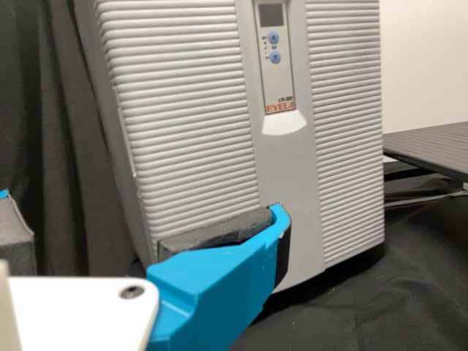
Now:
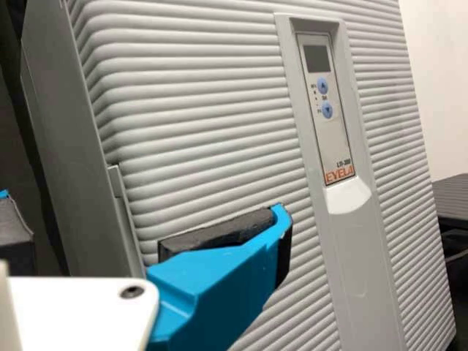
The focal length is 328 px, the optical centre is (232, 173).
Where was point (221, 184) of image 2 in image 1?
[179, 106]
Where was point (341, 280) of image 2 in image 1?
[268, 180]
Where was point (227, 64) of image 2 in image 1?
[189, 22]
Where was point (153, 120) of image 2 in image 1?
[134, 61]
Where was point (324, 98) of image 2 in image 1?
[273, 47]
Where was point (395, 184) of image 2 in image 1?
[337, 119]
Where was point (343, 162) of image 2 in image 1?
[285, 98]
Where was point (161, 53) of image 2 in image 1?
[141, 16]
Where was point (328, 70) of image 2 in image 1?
[281, 24]
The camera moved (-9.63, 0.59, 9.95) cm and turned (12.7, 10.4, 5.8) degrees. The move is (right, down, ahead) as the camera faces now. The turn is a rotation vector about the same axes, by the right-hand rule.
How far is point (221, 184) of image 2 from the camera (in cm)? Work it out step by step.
In image 1: (179, 106)
Lens distortion: small
With the camera's turn undone = (179, 106) rotated by (-12.7, -10.4, -5.8) degrees = (114, 187)
Shift in x = 114 - 221 = -107 px
Pixels from centre = 114 - 232 = -118 px
Depth = (focal length * move right - pixels from centre * move ahead) / shift = (328 * (-9.63) - (-118) * 9.95) / (-107) = (-3158.64 - (-1174.1)) / (-107) = -1984.54 / (-107) = 18.5 cm
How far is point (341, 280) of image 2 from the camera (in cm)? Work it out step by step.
In image 1: (268, 180)
Lens distortion: small
With the camera's turn undone = (268, 180) rotated by (-12.7, -10.4, -5.8) degrees = (213, 253)
Shift in x = 213 - 341 = -128 px
Pixels from centre = 213 - 232 = -19 px
Depth = (focal length * move right - pixels from centre * move ahead) / shift = (328 * (-9.63) - (-19) * 9.95) / (-128) = (-3158.64 - (-189.05)) / (-128) = -2969.59 / (-128) = 23.2 cm
